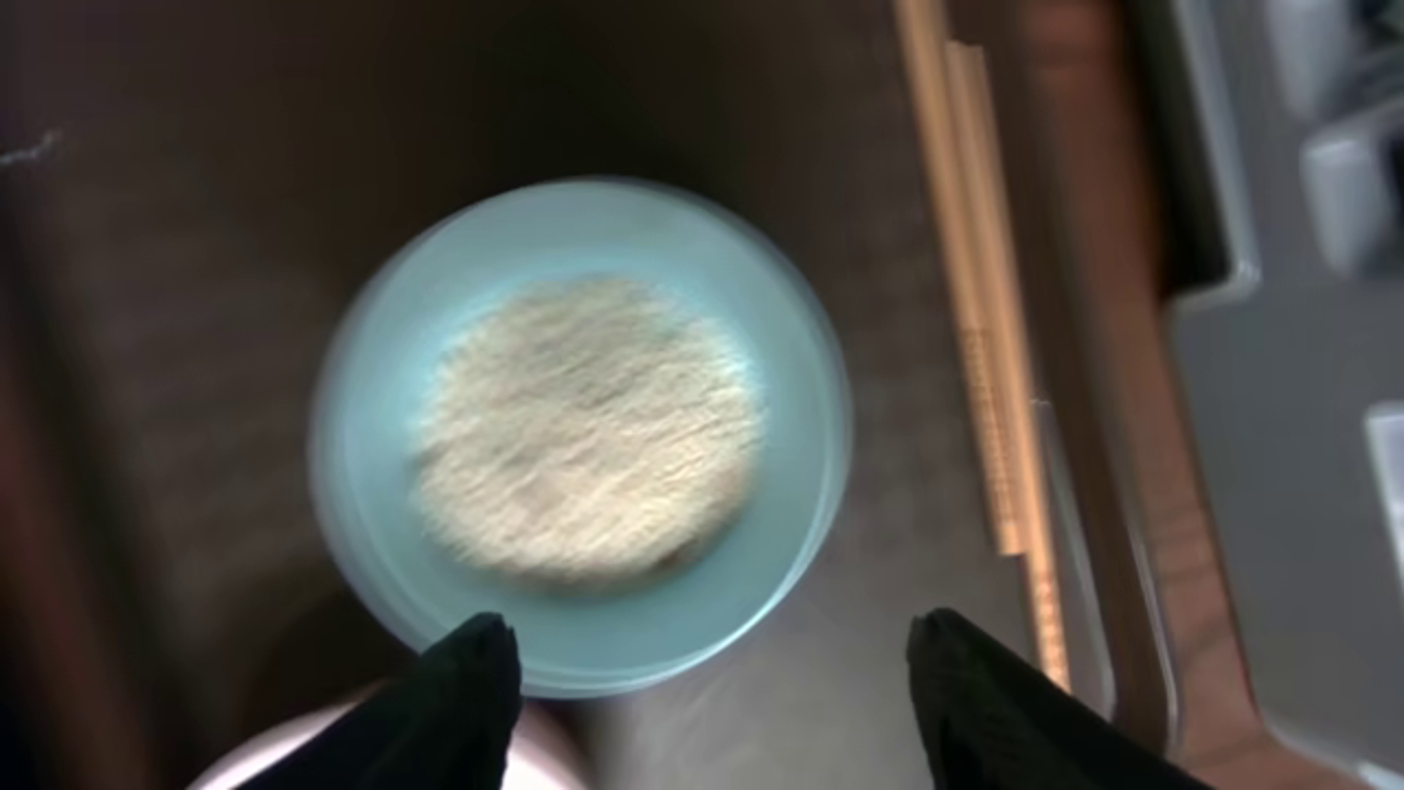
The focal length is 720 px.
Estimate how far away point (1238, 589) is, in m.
0.241
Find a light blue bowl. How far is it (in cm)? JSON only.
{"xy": [573, 229], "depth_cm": 18.8}
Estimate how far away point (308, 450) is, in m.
0.205
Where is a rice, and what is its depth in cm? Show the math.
Position in the image: (593, 435)
Endpoints: (427, 420), (757, 442)
Span in pixels = √((757 - 427)² + (442 - 420)²) = 331 px
True span ≈ 9.2 cm
Distance = focal length × true span / span in pixels = 720 × 9.2 / 331 = 20.0 cm
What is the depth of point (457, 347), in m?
0.194
